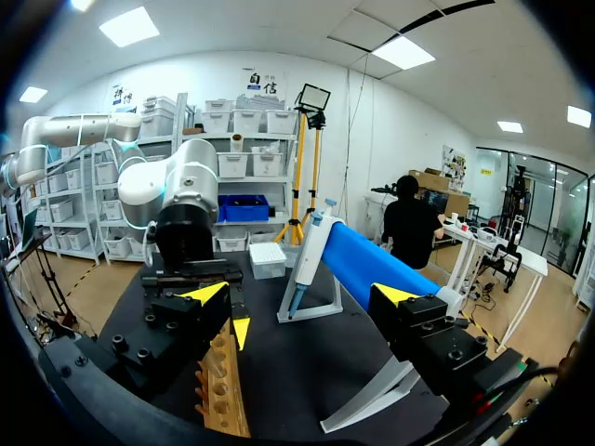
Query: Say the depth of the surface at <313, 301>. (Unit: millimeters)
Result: roughly 496 millimeters
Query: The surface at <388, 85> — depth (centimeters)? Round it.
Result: roughly 244 centimeters
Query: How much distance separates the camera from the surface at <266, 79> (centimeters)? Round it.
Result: roughly 197 centimeters
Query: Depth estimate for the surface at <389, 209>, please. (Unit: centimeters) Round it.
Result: roughly 148 centimeters
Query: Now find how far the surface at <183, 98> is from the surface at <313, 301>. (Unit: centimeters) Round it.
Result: roughly 196 centimeters
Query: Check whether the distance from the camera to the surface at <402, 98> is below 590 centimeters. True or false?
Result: true
